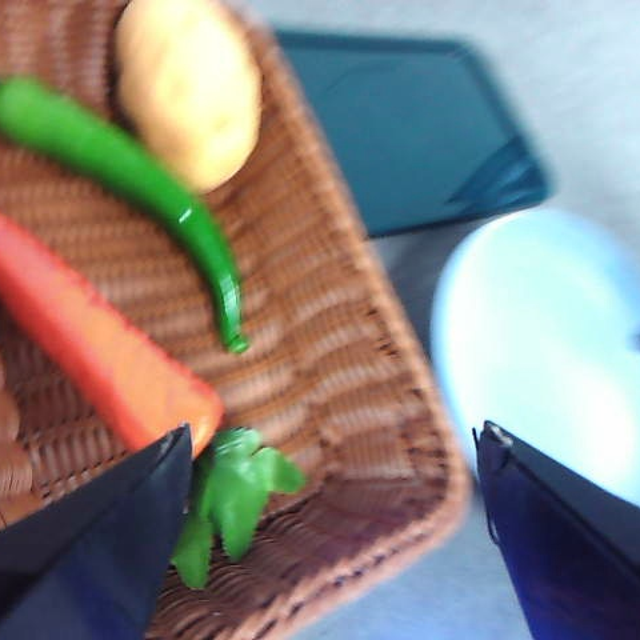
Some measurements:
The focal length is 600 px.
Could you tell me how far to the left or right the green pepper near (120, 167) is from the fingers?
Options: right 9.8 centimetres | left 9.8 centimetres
left 9.8 centimetres
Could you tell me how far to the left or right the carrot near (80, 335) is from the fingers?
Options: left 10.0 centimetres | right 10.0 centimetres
left 10.0 centimetres
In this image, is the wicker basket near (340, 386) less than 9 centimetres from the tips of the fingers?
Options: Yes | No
No
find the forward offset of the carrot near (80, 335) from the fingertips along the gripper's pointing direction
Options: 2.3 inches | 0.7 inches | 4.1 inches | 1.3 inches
4.1 inches
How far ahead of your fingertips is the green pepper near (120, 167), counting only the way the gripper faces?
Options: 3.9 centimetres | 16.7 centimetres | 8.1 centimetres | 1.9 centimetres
16.7 centimetres
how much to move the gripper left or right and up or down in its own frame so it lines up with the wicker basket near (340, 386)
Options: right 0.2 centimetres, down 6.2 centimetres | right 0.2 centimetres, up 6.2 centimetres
right 0.2 centimetres, down 6.2 centimetres
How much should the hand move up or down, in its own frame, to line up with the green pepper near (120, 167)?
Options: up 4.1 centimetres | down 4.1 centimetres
up 4.1 centimetres
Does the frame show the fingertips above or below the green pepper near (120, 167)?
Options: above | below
below
